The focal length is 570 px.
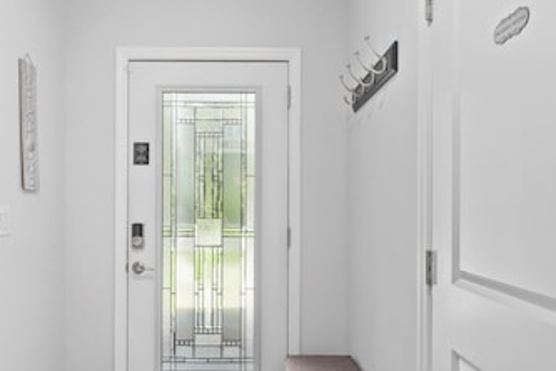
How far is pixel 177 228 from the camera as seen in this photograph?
3.31 m

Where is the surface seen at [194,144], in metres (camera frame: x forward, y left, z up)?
(3.33, 0.49, 0.23)

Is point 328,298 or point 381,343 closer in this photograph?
point 381,343

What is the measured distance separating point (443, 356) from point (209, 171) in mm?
2002

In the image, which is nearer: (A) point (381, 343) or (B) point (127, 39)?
(A) point (381, 343)

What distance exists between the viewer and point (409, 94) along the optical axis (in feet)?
6.51

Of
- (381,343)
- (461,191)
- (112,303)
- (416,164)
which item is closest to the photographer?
(461,191)

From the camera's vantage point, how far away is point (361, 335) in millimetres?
2843

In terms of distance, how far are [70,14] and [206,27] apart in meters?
0.79

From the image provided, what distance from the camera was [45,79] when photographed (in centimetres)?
303

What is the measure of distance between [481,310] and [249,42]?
2.39m

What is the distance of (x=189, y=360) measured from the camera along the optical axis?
10.8 feet

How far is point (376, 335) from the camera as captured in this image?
8.14 feet

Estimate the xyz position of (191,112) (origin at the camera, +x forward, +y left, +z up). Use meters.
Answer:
(3.35, 0.51, 0.42)

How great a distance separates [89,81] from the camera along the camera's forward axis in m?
3.33

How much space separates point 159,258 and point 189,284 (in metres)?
0.23

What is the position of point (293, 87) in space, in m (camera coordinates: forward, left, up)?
(3.36, -0.08, 0.56)

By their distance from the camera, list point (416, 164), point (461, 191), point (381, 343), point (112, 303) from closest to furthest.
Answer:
point (461, 191), point (416, 164), point (381, 343), point (112, 303)

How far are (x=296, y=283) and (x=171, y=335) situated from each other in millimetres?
792

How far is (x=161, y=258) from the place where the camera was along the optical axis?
130 inches

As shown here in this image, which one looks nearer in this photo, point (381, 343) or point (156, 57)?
point (381, 343)

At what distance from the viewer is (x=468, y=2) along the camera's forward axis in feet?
4.95

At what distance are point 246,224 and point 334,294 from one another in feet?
2.15
